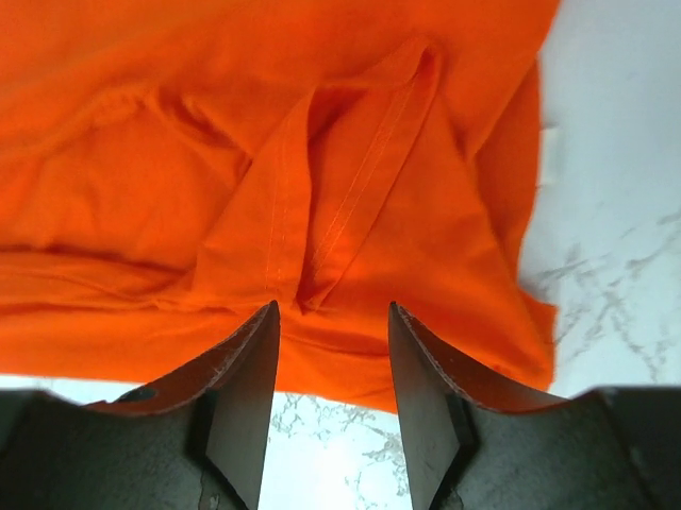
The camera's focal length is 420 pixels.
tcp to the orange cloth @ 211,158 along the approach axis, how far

about 9.5 cm

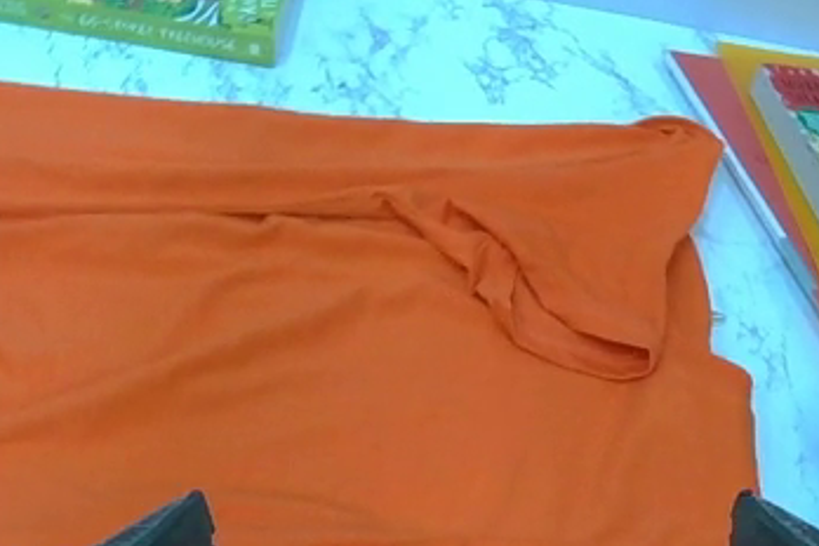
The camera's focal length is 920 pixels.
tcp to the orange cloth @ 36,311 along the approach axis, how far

about 23.9 cm

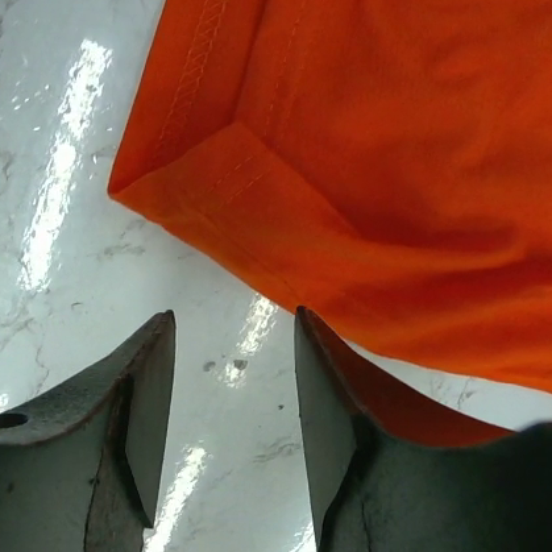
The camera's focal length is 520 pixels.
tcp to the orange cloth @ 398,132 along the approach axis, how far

about 5.7 cm

